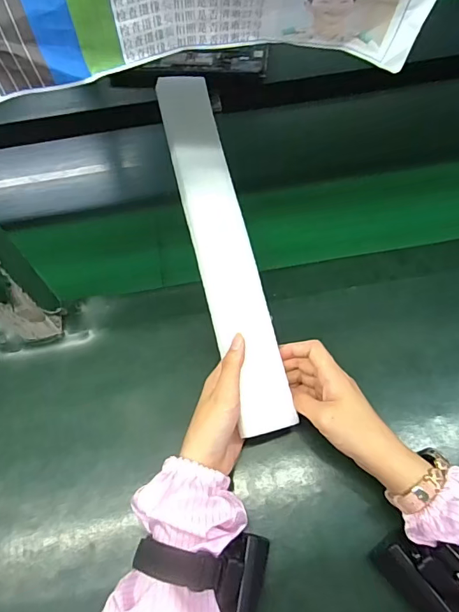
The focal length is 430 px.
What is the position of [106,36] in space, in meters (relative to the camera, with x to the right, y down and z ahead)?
(-0.077, -0.168, 0.269)

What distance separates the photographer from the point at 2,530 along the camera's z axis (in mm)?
401

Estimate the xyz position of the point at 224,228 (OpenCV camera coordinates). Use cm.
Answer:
(-0.5, -7.7, 43.0)

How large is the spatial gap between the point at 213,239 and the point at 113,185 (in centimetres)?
23.5

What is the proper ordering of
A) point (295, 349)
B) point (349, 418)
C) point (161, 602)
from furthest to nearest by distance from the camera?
point (295, 349)
point (349, 418)
point (161, 602)

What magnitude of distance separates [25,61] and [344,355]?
1.232 feet

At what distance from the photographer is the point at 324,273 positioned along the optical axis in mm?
503

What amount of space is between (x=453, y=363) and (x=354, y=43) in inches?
12.85

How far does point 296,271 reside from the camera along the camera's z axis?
19.68 inches

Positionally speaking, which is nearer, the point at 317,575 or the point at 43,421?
the point at 317,575

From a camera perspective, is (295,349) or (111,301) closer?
(295,349)

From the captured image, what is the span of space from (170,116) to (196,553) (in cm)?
40.8

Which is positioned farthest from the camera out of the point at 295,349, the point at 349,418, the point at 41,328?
the point at 41,328

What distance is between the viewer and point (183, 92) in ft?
1.50

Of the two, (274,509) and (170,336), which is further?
(170,336)

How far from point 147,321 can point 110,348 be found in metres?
0.05

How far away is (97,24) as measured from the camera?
0.26 meters

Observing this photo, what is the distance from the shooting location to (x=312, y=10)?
0.28 m

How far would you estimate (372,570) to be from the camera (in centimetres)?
37.2

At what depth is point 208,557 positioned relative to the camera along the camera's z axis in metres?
0.34

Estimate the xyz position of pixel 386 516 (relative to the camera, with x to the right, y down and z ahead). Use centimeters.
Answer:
(13.9, 18.6, 38.2)

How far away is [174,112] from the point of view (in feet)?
1.48

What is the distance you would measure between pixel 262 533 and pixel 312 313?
0.738 feet
